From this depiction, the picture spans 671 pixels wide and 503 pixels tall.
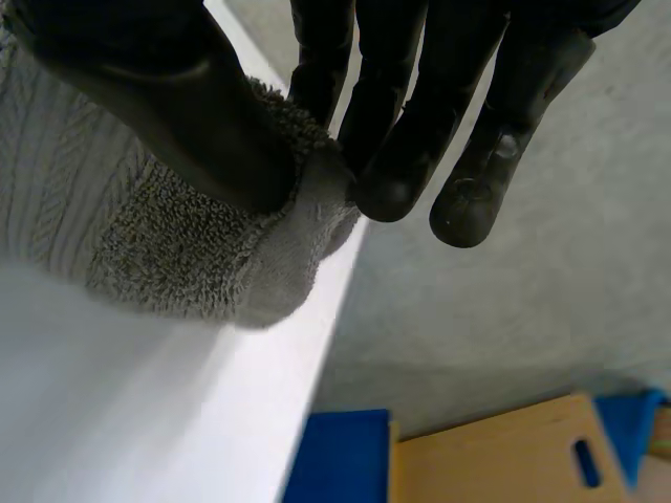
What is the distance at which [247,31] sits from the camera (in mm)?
635

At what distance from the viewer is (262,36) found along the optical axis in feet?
2.082

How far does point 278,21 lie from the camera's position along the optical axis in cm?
62.0

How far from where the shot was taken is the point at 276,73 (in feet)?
2.156
